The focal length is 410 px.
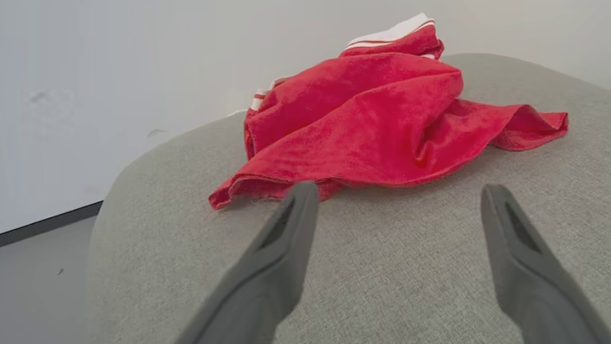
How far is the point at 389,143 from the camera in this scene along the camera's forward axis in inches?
11.89

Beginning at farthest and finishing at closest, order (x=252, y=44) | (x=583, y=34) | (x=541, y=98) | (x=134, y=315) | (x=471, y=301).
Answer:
(x=252, y=44) → (x=583, y=34) → (x=541, y=98) → (x=134, y=315) → (x=471, y=301)

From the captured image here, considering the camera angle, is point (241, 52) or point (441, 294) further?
point (241, 52)

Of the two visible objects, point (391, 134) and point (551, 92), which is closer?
point (391, 134)

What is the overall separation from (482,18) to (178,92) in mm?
552

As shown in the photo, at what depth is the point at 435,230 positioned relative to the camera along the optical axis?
25.9 centimetres

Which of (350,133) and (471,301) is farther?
(350,133)

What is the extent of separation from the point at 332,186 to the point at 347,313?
10.1 centimetres

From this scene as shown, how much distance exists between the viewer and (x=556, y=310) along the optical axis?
0.068m

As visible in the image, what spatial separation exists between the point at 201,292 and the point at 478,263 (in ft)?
0.549

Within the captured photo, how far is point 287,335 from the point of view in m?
0.236

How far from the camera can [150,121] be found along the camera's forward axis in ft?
2.543

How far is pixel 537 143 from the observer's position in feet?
1.006

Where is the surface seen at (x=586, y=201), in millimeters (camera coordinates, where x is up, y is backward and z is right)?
(-22, -249, 185)

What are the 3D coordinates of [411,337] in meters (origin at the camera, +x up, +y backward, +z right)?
(-0.083, -0.211, 0.053)

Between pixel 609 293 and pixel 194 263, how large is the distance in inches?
9.86

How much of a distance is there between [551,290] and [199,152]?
14.95 inches

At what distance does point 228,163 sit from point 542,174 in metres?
0.263

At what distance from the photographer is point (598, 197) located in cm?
24.9

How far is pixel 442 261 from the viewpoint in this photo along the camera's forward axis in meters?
0.239

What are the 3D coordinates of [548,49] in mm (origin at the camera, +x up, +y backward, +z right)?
(187, -570, 374)

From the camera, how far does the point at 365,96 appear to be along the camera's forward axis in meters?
0.315

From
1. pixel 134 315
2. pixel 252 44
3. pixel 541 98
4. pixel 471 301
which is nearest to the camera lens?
pixel 471 301
